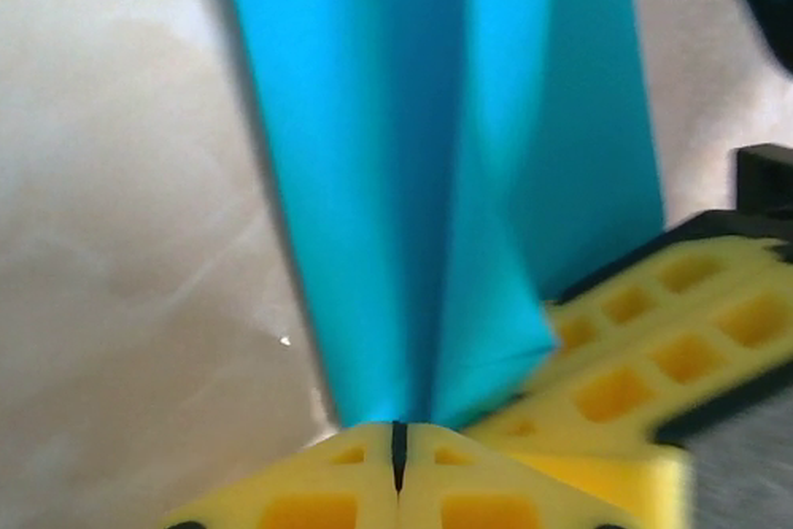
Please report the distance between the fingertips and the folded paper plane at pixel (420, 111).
0.054m

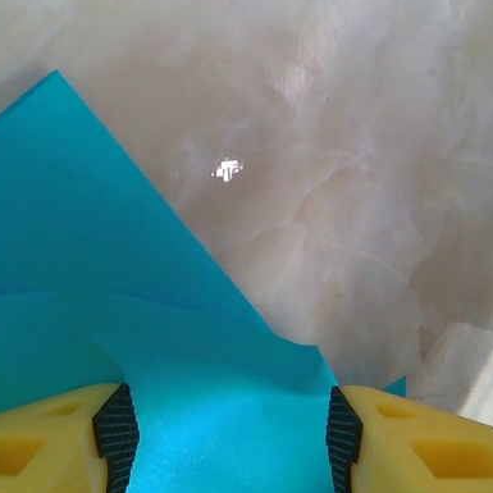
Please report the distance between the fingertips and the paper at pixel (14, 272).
0.046m

